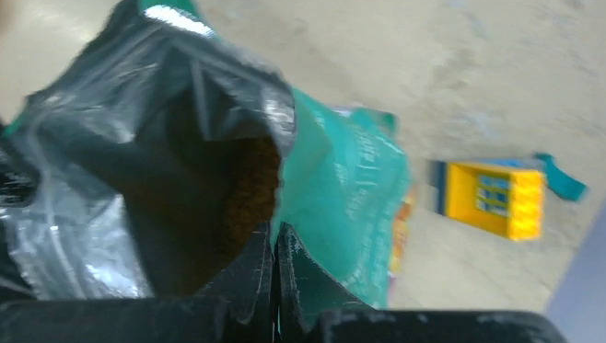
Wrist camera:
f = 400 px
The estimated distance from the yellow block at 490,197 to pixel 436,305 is 17.5 cm.
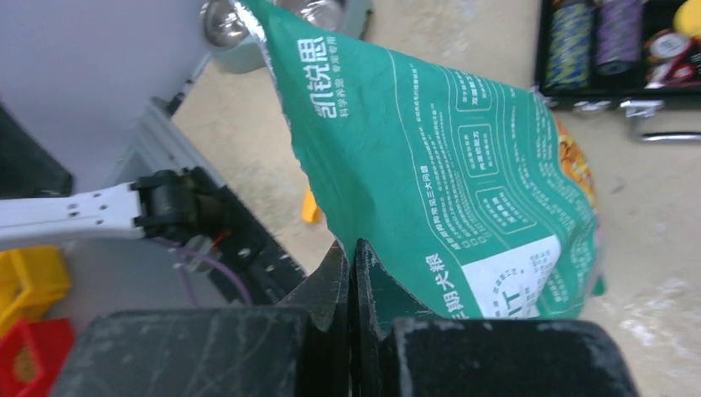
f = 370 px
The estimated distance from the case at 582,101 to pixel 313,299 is 40.6 cm.
